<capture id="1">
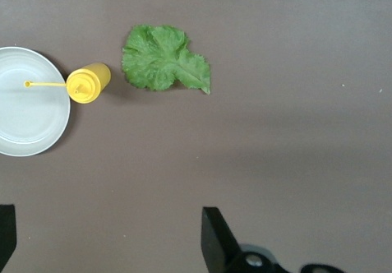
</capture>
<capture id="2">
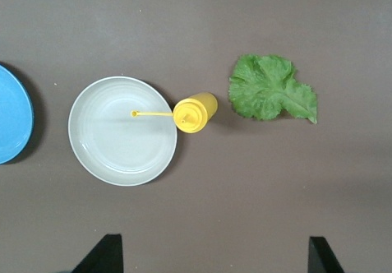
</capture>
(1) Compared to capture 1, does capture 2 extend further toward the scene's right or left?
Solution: left
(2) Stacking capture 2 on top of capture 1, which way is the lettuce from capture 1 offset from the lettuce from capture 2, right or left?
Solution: left
